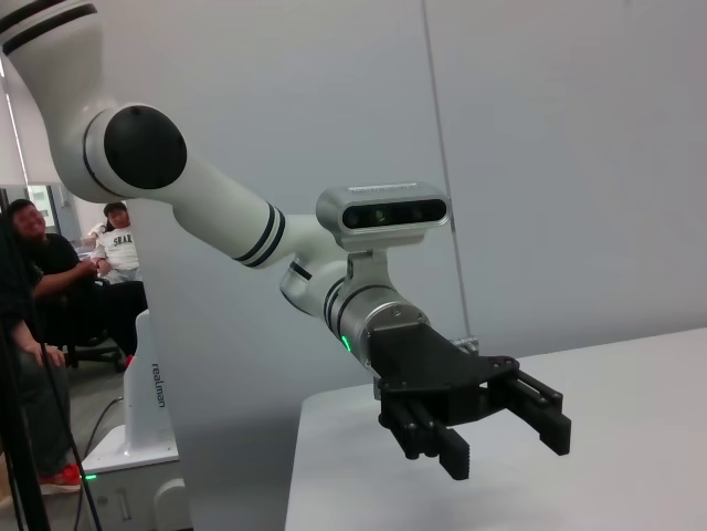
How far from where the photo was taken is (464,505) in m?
0.54

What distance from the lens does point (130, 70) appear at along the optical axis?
2.677 ft

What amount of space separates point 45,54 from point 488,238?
1.856 feet

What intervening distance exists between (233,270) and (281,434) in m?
0.23

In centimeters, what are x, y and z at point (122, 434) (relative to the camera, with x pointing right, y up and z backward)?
(-53.0, -37.1, -149.7)

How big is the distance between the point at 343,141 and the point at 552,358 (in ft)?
1.25

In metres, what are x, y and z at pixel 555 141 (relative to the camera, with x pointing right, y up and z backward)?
(0.245, 0.159, -0.848)

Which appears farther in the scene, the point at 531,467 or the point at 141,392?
the point at 141,392

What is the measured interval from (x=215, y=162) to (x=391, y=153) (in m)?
0.22

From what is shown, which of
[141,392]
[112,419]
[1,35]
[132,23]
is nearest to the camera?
[1,35]

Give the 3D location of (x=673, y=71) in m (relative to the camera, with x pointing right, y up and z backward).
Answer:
(0.387, 0.242, -0.837)

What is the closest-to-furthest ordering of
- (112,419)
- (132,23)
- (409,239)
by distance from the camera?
1. (409,239)
2. (132,23)
3. (112,419)

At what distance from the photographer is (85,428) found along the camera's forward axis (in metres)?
2.41

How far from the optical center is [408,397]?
1.423 feet

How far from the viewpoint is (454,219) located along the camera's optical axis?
861 millimetres

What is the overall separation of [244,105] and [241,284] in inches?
8.85

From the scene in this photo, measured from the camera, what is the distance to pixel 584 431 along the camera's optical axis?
2.083 feet

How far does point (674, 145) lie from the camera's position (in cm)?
85.3

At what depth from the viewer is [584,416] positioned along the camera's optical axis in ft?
2.19

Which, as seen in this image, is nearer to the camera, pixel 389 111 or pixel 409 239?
pixel 409 239

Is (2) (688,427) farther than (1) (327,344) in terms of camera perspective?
No

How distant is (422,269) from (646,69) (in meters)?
0.37

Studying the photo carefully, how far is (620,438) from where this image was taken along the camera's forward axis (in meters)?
0.61
